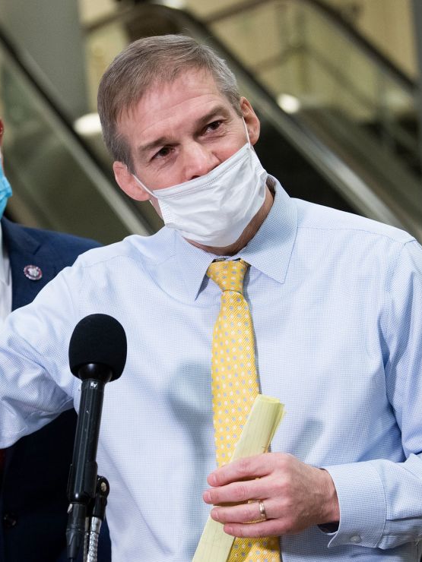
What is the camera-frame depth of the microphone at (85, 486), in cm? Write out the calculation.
Edge pixels: (98, 314), (95, 561)
Actual span across the view ≈ 38.1 cm
Span in pixels = √((98 - 95)² + (561 - 314)²) = 247 px
Focal length ≈ 1010 px
Depth = focal length · actual span / span in pixels = 1010 · 38.1 / 247 = 155.8 cm
